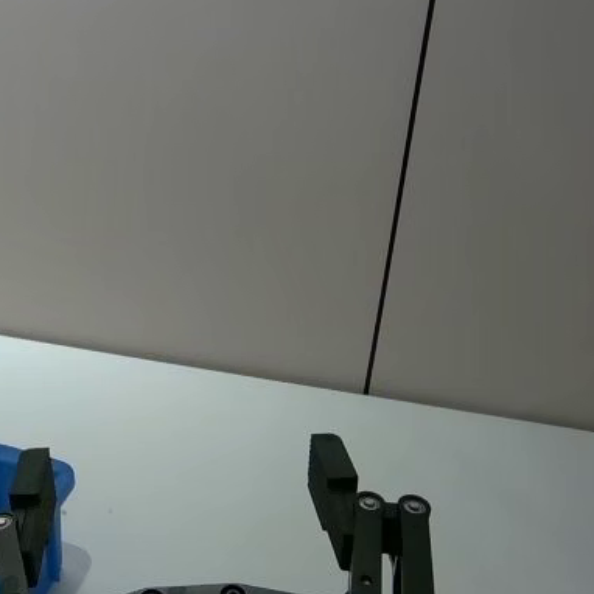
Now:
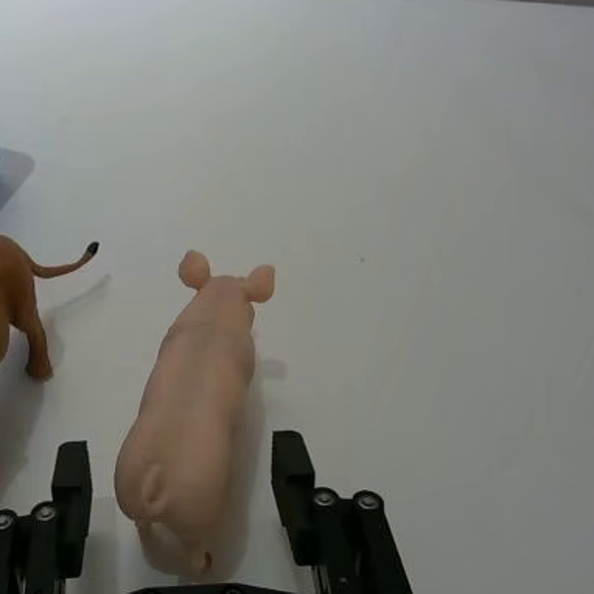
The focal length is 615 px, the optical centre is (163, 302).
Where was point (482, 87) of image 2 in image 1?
[437, 494]
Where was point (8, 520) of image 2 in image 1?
out of view
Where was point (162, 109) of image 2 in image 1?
[190, 506]
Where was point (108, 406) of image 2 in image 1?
out of view
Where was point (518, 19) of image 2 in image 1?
[453, 426]
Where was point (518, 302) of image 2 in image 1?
out of view
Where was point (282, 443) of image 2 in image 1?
out of view
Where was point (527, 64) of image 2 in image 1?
[467, 472]
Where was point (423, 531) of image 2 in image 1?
out of view
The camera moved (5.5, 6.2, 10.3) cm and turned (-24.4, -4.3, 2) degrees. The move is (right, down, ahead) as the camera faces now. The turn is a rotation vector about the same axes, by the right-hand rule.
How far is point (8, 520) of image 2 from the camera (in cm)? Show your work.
Same point in image 1: out of view, so can't triangulate
Estimated depth ≈ 14.4 cm
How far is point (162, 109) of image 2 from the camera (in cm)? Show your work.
Same point in image 1: (190, 506)
Lens distortion: small
Corrected for the turn = (190, 506) rotated by (24.4, 4.3, -2) degrees = (237, 235)
Disparity in y = 235 − 109 = 126 px
Pixels from centre = 235 − 302 = -67 px
Depth = (focal length × move down − pixels from centre × move ahead) / disparity = (615 × 6.2 − (-67) × 10.3) / 126 = (3813 − (-690.1)) / 126 = 4503.1 / 126 = 35.7 cm
